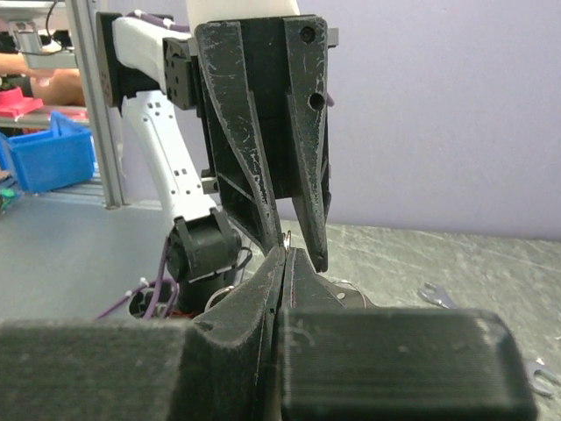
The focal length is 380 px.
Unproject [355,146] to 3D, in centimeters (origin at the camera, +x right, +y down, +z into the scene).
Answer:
(14.6, -12.5, 72.9)

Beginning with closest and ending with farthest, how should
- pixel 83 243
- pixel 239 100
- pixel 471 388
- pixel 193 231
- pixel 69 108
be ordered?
1. pixel 471 388
2. pixel 239 100
3. pixel 193 231
4. pixel 83 243
5. pixel 69 108

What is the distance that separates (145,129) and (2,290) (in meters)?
0.329

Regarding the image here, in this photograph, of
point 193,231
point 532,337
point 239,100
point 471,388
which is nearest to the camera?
point 471,388

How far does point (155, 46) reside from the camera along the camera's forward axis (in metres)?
0.392

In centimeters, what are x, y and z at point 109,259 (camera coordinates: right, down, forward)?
(-28.5, 8.1, 65.2)

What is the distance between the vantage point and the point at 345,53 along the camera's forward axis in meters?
0.647

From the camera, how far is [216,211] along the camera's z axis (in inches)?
19.67

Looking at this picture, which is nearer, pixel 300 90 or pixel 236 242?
pixel 300 90

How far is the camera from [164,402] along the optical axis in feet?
0.101

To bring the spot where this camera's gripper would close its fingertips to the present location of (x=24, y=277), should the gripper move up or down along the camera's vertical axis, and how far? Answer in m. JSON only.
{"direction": "down", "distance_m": 0.085}

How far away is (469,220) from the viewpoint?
2.613 ft

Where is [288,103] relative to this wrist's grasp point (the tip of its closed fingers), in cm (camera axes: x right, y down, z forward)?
(0.0, -7.0, 3.6)

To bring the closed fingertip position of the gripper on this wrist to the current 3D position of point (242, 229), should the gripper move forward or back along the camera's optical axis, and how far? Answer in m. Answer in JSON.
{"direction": "forward", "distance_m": 0.061}

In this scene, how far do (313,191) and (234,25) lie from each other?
0.085 metres

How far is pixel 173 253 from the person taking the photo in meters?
0.483

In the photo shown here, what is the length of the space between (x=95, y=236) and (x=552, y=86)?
872 millimetres

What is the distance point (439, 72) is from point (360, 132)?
0.173 meters

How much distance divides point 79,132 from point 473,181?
87.9 centimetres

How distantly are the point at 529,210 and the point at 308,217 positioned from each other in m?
0.798

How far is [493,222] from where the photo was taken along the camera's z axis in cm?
79.5

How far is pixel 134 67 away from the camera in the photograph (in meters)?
0.513

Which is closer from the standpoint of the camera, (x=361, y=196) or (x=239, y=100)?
(x=239, y=100)

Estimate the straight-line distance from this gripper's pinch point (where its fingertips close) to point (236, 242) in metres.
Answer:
0.353

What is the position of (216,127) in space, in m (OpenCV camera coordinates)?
(-0.033, -0.044, 0.204)

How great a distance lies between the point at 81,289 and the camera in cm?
58.7

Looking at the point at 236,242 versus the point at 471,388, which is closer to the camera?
the point at 471,388
